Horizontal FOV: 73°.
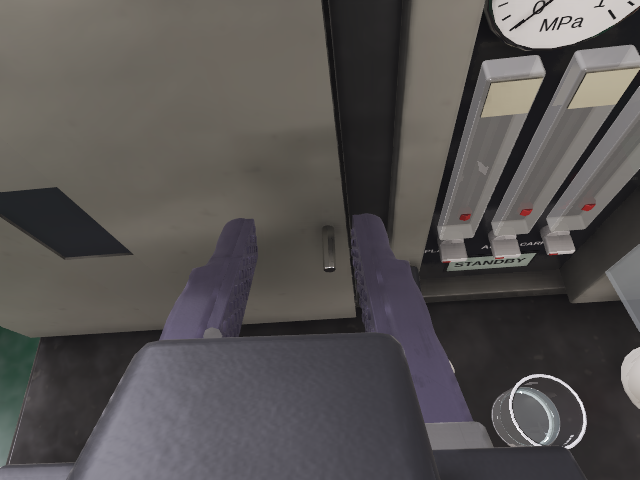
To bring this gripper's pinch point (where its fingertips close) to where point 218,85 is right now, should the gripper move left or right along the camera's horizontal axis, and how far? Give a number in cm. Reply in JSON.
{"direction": "left", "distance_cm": 3.5}

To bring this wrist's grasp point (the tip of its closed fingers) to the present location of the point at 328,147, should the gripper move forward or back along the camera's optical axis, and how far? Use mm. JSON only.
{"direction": "forward", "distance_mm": 41}

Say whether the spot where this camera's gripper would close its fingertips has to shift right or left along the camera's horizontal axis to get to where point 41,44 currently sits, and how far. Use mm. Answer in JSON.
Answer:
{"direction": "left", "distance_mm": 94}

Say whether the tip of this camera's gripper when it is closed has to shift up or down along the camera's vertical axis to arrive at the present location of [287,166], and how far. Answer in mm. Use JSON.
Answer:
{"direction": "up", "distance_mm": 36}

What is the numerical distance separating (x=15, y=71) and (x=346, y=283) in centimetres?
26.6

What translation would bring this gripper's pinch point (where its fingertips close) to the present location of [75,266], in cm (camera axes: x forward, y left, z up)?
(15.2, 17.6, -2.1)

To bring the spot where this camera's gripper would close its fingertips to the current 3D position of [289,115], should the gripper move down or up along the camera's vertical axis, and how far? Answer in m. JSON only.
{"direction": "up", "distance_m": 0.053}

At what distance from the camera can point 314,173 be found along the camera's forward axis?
228mm

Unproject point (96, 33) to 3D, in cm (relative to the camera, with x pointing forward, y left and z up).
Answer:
(15.2, 7.9, 7.3)

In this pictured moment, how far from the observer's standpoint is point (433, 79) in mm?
175

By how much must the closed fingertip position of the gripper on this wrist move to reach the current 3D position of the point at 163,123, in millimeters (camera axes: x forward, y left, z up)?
(23, 64, 50)

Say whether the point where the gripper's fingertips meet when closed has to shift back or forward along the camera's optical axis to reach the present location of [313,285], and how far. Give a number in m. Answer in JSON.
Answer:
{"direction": "forward", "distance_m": 0.201}

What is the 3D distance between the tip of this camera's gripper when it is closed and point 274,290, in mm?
216

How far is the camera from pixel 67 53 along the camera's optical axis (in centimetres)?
15.8

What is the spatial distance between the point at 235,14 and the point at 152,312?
33.7 centimetres

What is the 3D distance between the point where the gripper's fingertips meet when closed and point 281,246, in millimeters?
136

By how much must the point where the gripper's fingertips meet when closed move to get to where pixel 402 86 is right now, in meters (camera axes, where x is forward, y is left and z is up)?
(0.014, -0.041, 0.063)

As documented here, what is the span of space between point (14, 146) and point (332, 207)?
0.163m

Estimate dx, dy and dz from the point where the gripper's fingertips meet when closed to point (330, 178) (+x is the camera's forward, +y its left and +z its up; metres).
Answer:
(0.064, -0.012, 0.032)

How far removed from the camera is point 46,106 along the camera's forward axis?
0.181 meters
